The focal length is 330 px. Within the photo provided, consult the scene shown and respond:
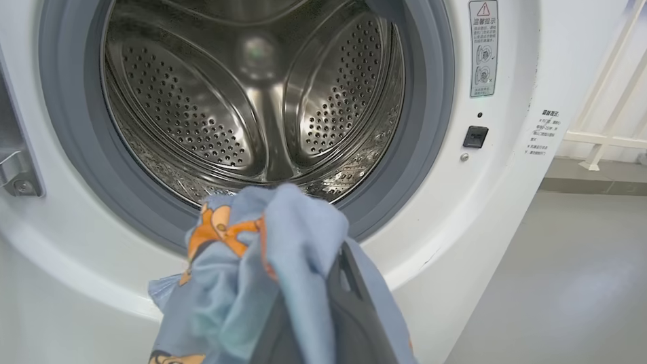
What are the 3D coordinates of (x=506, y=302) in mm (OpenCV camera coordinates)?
(420, 276, 741)

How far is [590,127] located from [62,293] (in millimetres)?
1807

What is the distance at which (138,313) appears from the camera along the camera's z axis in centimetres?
34.7

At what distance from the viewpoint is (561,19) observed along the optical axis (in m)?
0.261

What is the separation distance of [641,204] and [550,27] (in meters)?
1.507

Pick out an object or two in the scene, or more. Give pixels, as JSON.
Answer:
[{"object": "clothes", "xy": [252, 266]}]

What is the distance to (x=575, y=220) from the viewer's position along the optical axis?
109.9 cm

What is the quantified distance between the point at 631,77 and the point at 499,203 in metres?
1.466

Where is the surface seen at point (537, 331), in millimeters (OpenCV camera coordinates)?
(453, 316, 677)

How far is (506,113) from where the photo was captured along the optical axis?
0.315 meters

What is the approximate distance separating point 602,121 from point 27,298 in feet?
6.158

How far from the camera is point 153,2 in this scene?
49.2 centimetres

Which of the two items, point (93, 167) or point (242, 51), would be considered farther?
point (242, 51)

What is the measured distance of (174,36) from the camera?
519 millimetres

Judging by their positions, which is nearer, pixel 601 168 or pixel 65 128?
pixel 65 128

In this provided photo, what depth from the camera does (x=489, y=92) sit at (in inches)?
11.90

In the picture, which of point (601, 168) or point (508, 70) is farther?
point (601, 168)

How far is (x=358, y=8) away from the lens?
53.7cm
